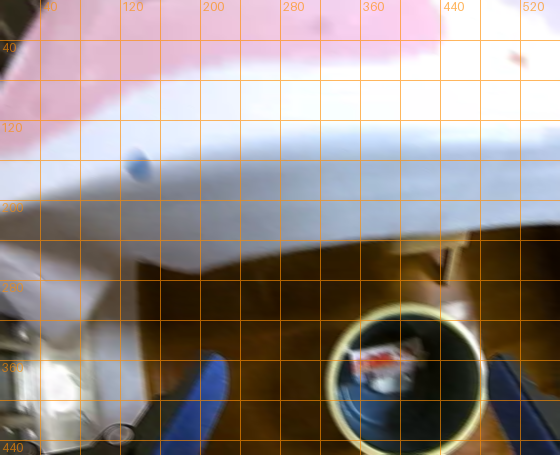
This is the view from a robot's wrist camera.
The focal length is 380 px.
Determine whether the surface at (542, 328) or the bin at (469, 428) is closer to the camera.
The bin at (469, 428)
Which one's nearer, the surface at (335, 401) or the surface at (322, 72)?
The surface at (322, 72)
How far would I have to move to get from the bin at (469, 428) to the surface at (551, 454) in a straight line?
0.50 m
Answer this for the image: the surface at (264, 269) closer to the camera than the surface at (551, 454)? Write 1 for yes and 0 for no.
0
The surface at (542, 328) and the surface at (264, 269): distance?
0.65 m
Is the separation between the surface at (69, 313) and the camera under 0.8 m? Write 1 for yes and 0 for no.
1
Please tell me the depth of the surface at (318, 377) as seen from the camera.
0.72 m
